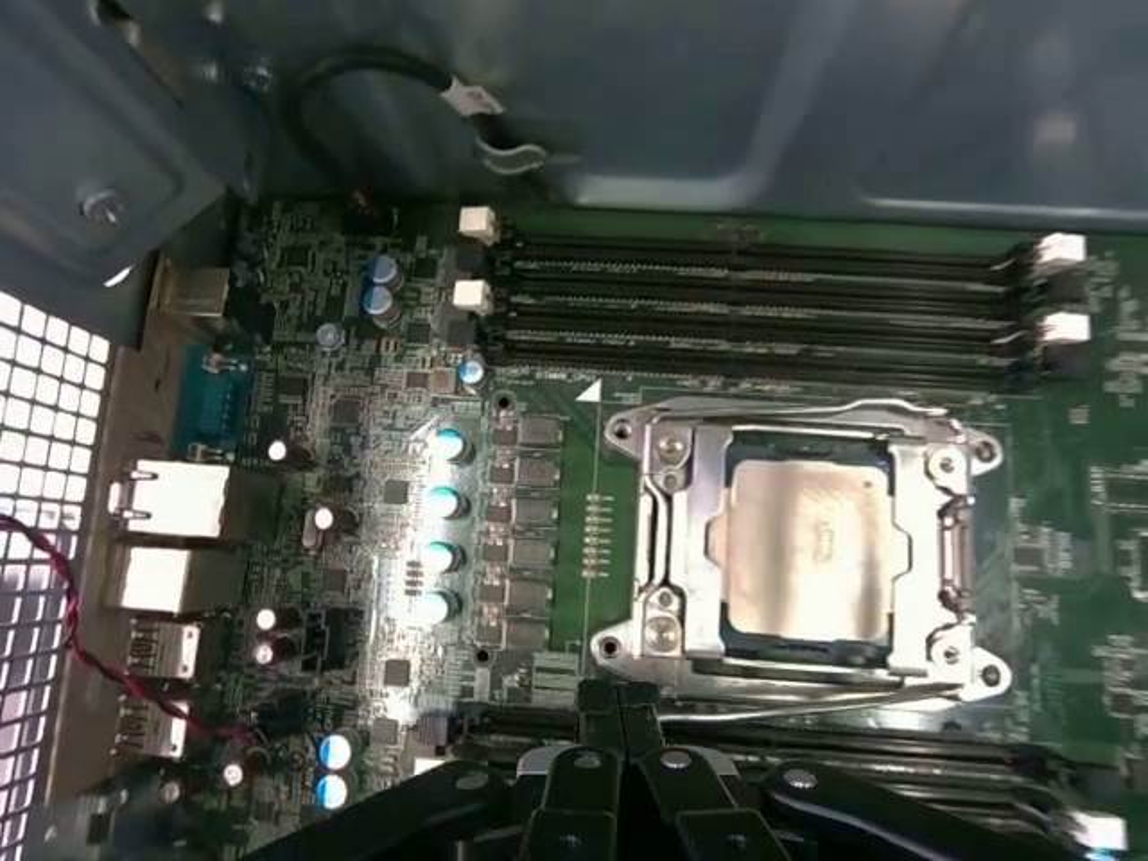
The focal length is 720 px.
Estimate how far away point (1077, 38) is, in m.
0.13
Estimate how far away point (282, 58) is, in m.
0.15
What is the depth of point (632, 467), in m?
0.19
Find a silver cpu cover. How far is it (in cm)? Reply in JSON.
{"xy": [673, 540], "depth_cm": 17.8}
